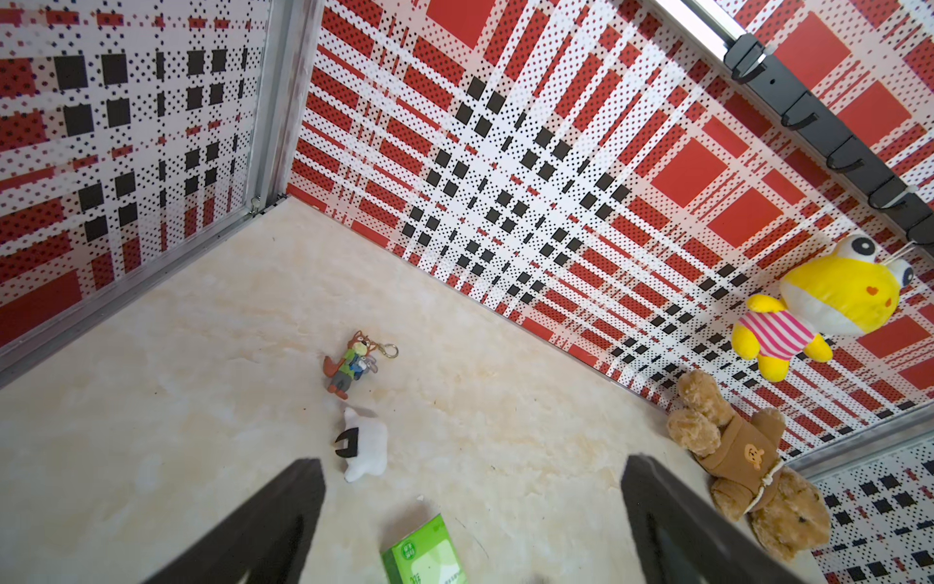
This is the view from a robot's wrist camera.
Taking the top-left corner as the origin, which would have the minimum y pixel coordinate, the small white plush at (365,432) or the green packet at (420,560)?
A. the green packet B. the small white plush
B

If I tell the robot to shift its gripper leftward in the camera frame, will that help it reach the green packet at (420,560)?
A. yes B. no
A

